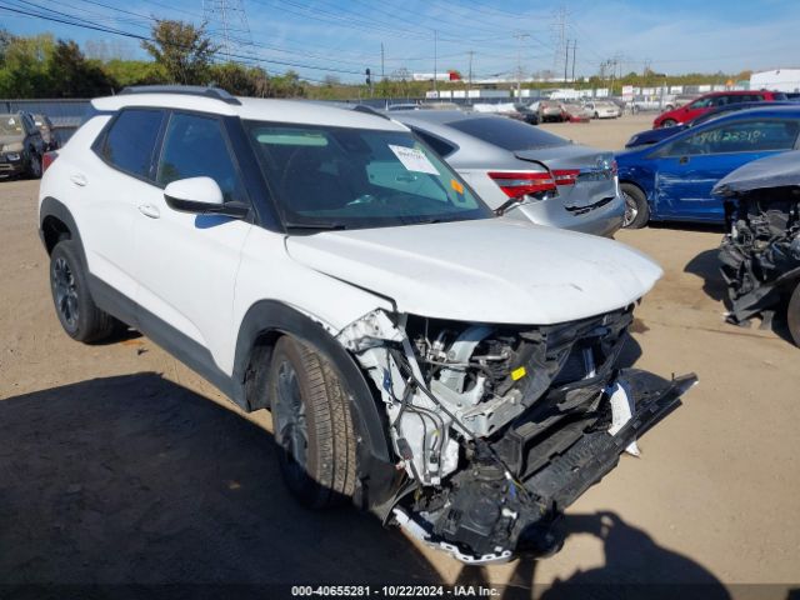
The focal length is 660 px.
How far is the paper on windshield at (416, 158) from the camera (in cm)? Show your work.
Edges: (388, 145), (439, 174)
True size ~ 37.2 cm
Size in pixels = sqrt((439 - 388)**2 + (174 - 145)**2) = 59 px
Distance from the camera = focal length * true size / size in pixels = 660 * 37.2 / 59 = 416.1 cm
